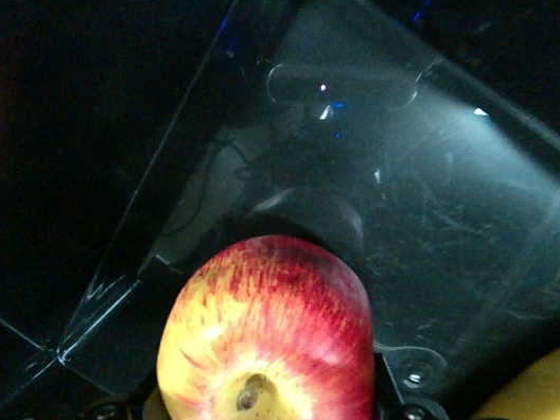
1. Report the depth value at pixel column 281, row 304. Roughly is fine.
Approximately 11 centimetres.
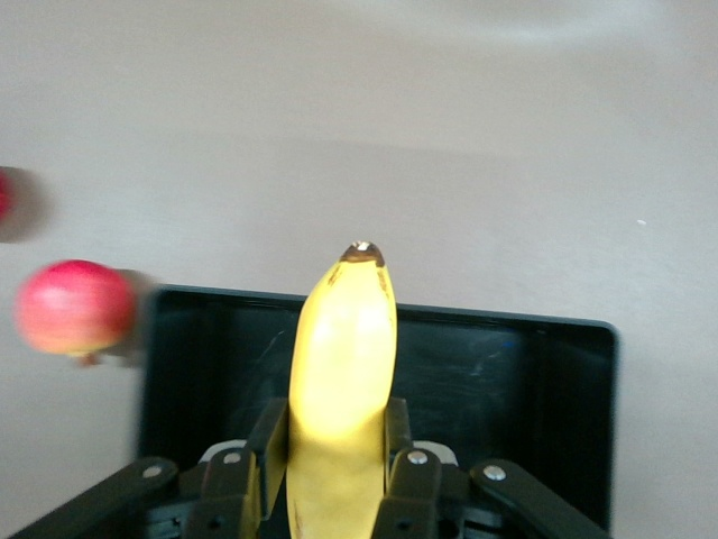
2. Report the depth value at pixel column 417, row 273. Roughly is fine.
Approximately 39 centimetres.
